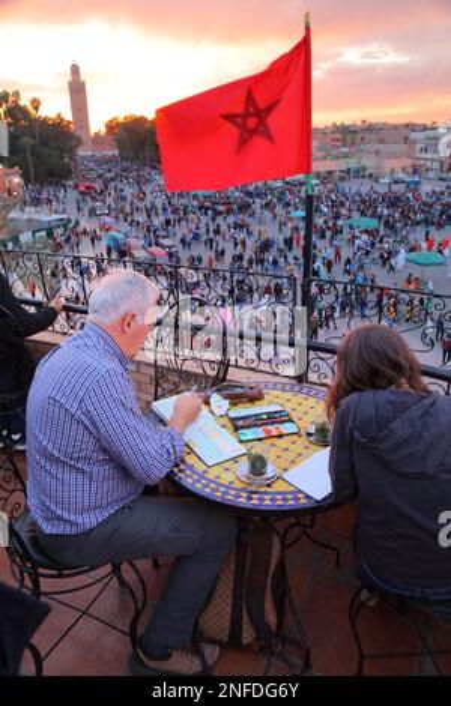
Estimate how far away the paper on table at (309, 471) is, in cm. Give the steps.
Edge pixels: (320, 449), (320, 501)
Actual size: about 19.9 cm
Size in the image = 501 - 449 = 52 px
Focal length: about 480 px
Distance from the camera = focal length * actual size / size in the image = 480 * 19.9 / 52 = 183.7 cm
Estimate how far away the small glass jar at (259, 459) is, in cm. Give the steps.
Edge pixels: (258, 442), (257, 477)
Actual size: about 13.5 cm
Size in the image = sqrt((258 - 257)^2 + (477 - 442)^2) = 35 px
Distance from the camera = focal length * actual size / size in the image = 480 * 13.5 / 35 = 185.1 cm
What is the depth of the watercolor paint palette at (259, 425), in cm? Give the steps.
Edge pixels: (233, 427), (291, 418)
Actual size: about 27.6 cm
Size in the image = sqrt((291 - 233)^2 + (427 - 418)^2) = 59 px
Distance from the camera = focal length * actual size / size in the image = 480 * 27.6 / 59 = 224.5 cm
